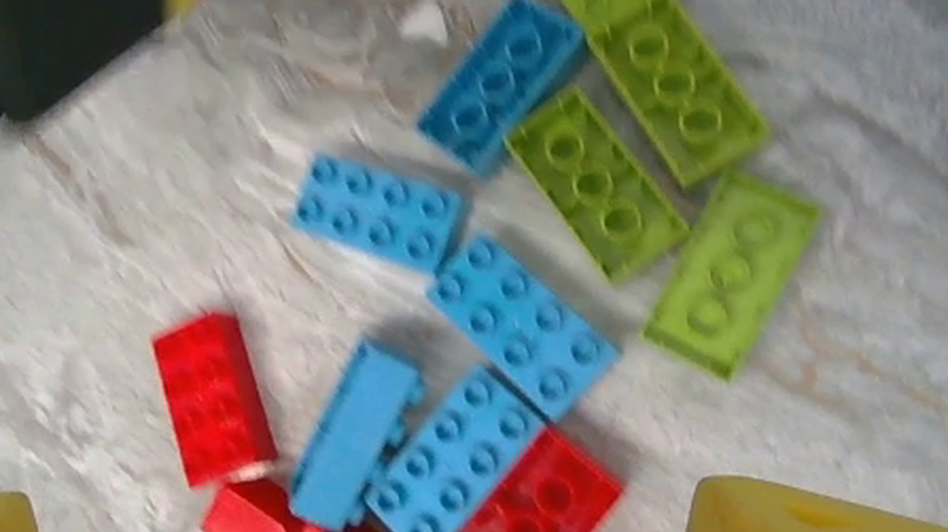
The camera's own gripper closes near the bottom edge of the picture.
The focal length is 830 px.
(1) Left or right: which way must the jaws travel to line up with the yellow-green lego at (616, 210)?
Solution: right
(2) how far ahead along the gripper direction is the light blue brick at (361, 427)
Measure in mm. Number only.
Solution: 157
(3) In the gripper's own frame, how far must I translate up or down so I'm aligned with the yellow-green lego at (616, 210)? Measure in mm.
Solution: down 48
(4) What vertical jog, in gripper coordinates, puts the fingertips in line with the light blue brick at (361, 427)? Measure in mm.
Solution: down 118
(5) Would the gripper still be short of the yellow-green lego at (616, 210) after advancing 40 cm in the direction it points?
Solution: nope
